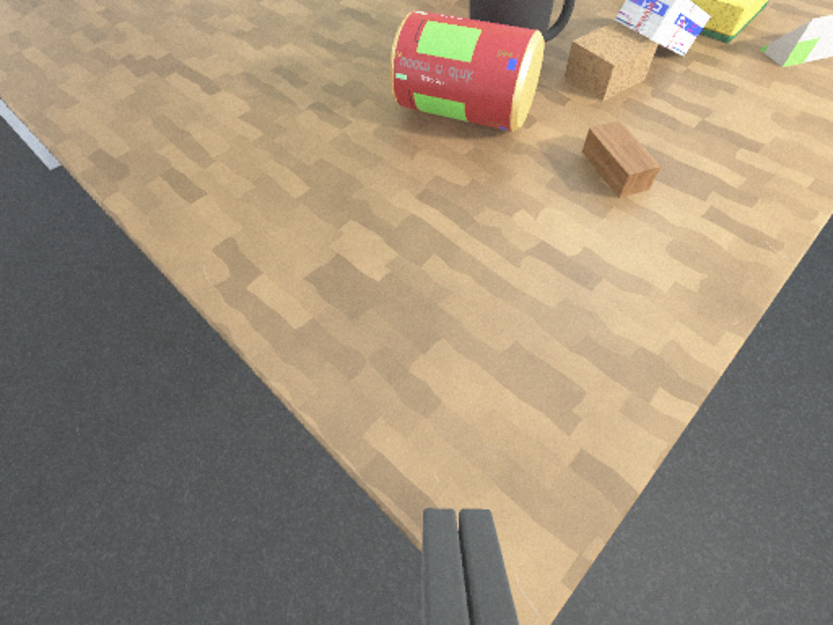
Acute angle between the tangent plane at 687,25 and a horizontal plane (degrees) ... 90°
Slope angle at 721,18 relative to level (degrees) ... 90°
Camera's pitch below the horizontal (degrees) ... 58°
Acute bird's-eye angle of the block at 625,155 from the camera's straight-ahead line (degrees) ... 14°
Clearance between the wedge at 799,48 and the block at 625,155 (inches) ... 8.1 inches
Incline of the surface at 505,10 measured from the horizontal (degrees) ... 89°
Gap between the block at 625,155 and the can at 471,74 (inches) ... 2.1 inches
